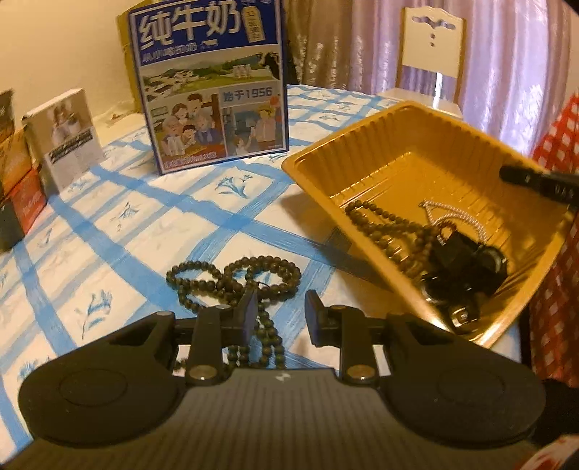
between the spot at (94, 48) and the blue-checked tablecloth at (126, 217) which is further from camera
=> the spot at (94, 48)
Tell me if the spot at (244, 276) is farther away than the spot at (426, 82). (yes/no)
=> no
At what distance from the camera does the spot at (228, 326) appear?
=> 8.9cm
